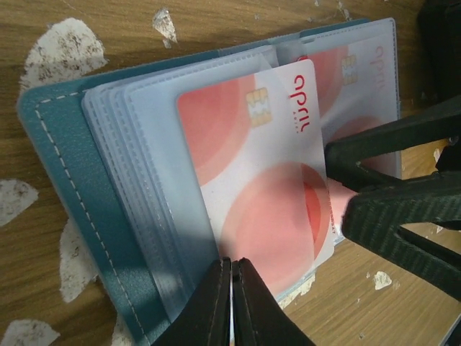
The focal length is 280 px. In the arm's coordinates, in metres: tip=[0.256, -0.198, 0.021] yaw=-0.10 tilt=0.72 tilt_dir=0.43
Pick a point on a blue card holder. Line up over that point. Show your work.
Blue card holder: pixel (52, 117)
Where the gripper would land: (211, 265)
Gap right in the picture ≈ -0.047 m
Gap up in the picture ≈ 0.052 m
Picture right, in the arm's axes = (cos(yaw), sin(yaw)) = (cos(-0.10), sin(-0.10)) = (0.995, -0.100)
Picture up, in the arm's axes = (-sin(yaw), cos(yaw)) = (0.100, 0.995)
Move = gap right * picture right + gap up * picture up = -0.047 * (0.995, -0.100) + 0.052 * (0.100, 0.995) = (-0.042, 0.056) m
New position = tip + move = (0.256, -0.198) + (-0.042, 0.056) = (0.214, -0.142) m
Length of the move = sqrt((-0.042)^2 + 0.056^2) = 0.070 m
Lined up before the move (within 0.02 m)? 0.070 >= 0.02, so no
